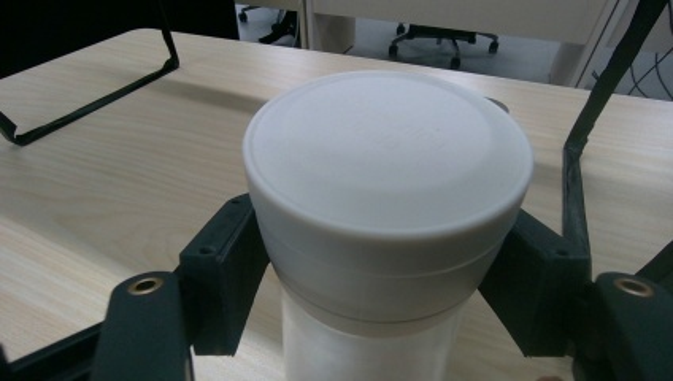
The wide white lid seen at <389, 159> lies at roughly 6.3 centimeters from the camera.
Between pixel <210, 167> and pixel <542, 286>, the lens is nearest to pixel <542, 286>.
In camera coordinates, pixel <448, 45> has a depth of 234.3 centimeters.
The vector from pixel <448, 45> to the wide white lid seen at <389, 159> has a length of 259.6 centimeters.
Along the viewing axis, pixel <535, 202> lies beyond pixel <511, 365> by 9.4 centimeters.
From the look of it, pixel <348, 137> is 6.8 centimeters from the camera.
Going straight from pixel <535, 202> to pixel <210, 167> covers 26.9 centimeters.
